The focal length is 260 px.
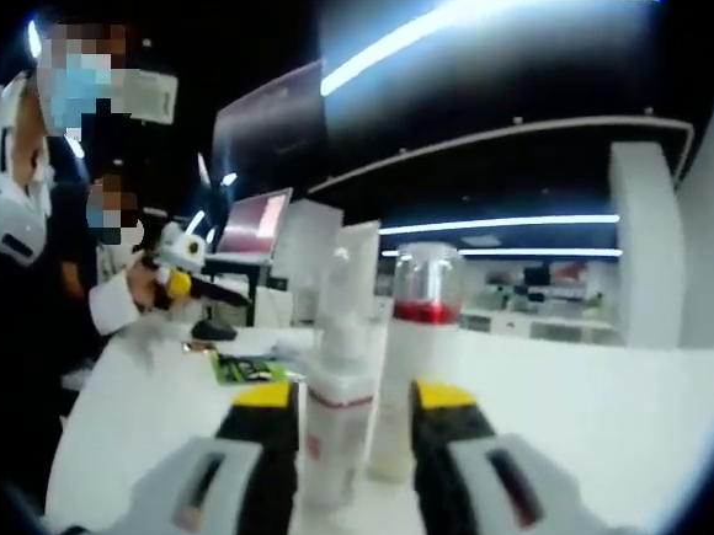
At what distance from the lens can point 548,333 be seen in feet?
7.113

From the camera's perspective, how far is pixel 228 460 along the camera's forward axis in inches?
1.89

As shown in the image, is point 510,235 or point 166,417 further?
point 510,235

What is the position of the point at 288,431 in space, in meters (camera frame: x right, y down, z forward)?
(-0.023, 0.054, 0.071)

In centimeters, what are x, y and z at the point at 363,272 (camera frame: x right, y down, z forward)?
(0.5, 0.4, 19.3)

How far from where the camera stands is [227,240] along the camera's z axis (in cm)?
91.4

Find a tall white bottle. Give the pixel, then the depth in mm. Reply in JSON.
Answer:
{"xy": [410, 373], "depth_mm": 142}

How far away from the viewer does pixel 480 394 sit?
1.037 feet

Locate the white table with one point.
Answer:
(605, 410)

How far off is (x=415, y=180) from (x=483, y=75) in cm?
240.1

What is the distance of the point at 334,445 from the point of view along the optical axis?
0.101m

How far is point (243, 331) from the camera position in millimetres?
578

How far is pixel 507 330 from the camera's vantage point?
6.617 feet

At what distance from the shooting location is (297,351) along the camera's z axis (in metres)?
0.433

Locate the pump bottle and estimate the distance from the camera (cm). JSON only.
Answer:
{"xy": [336, 404], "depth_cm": 10.3}

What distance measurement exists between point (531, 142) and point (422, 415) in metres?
3.399

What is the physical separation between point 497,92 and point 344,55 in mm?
1486

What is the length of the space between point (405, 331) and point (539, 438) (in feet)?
0.696

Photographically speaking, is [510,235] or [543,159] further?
[510,235]

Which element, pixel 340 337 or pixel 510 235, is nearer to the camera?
pixel 340 337
